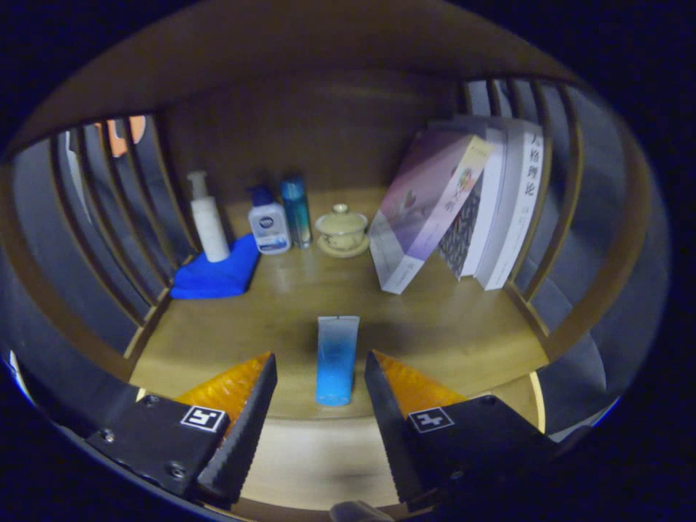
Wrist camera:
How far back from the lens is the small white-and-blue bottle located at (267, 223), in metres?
It's about 0.365 metres away.
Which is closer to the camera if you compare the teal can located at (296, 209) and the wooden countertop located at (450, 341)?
It looks like the wooden countertop is nearer.
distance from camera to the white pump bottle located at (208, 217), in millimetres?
Its depth is about 348 millimetres.
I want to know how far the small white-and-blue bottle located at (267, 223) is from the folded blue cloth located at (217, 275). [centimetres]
Roughly 12.4 centimetres in a straight line.
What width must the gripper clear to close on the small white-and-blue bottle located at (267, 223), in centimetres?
About 6.1 centimetres, judging by the image.
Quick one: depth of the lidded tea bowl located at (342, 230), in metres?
0.341 metres from the camera.
